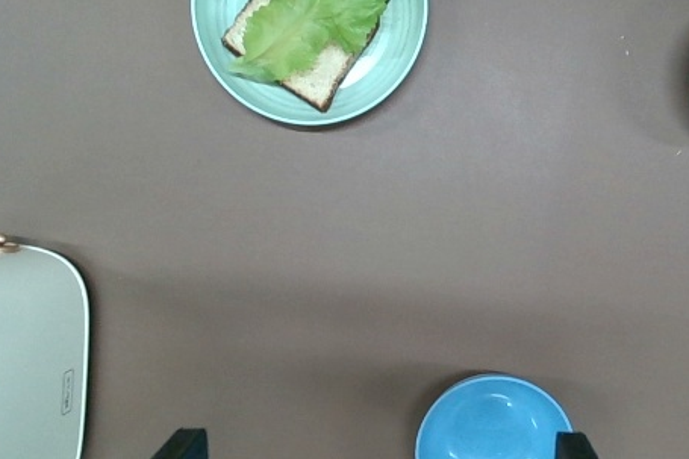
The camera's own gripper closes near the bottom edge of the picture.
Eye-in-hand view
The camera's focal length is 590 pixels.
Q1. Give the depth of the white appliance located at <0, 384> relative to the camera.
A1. It's roughly 40.7 cm from the lens.

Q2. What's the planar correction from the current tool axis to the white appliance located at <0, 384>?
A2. It's 28.4 cm left and 7.1 cm down in the gripper's frame.

